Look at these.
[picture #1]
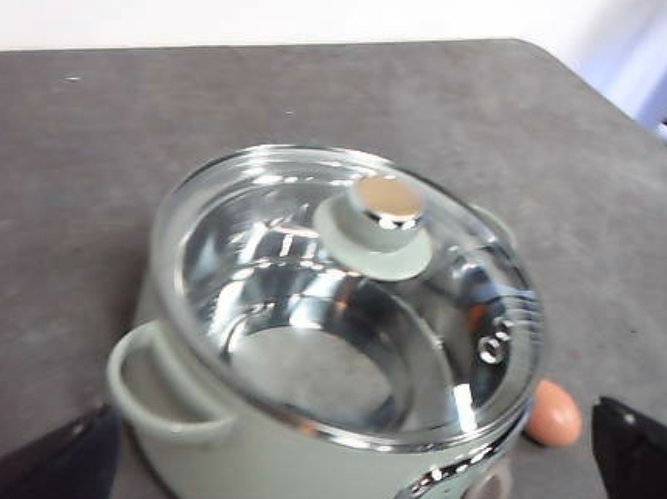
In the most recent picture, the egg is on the right.
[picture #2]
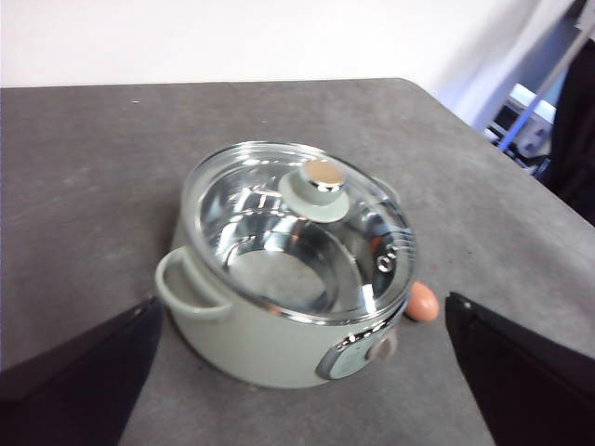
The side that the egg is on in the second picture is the right.
